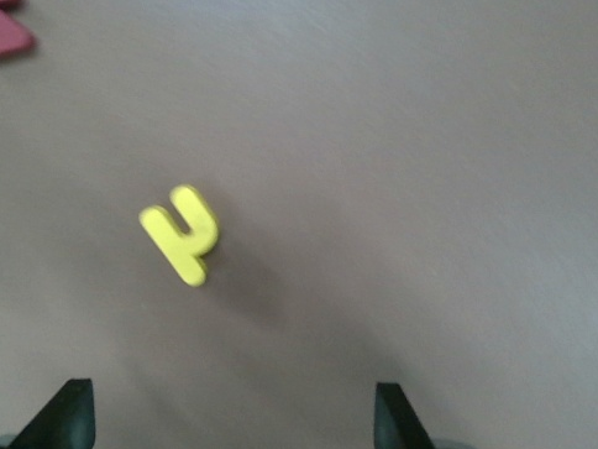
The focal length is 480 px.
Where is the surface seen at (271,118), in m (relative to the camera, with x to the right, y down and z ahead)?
(-0.011, -0.040, 0.179)

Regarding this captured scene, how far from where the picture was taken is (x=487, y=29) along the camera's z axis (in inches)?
6.96

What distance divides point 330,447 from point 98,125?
16.2cm

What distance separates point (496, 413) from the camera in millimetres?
206

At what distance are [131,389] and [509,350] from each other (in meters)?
0.157

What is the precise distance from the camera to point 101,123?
0.176m

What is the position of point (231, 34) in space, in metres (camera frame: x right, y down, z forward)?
(-0.025, -0.069, 0.172)

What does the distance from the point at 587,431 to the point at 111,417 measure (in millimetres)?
202

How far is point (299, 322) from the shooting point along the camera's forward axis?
0.194m

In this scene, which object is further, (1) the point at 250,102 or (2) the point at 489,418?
(2) the point at 489,418

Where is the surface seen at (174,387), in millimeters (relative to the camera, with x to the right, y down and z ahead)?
(-52, 68, 197)

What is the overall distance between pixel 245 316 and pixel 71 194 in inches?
3.28

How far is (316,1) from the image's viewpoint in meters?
0.172

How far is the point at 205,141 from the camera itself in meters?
0.179

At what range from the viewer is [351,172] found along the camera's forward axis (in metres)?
0.184

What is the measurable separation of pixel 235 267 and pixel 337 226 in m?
0.043

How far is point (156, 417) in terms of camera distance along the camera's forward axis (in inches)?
7.85

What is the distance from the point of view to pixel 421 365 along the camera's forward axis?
0.200 m

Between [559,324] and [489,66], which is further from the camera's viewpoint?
[559,324]

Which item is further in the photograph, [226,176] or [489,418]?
[489,418]

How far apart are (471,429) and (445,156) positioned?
0.116 metres
